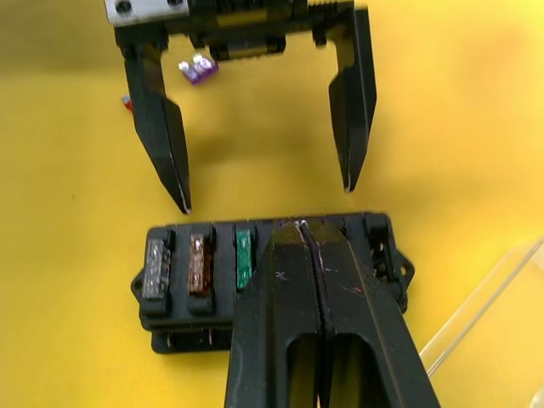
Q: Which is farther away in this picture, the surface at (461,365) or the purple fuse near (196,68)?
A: the purple fuse near (196,68)
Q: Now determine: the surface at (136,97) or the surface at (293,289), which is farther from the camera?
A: the surface at (136,97)
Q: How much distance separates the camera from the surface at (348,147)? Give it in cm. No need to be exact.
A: approximately 14 centimeters
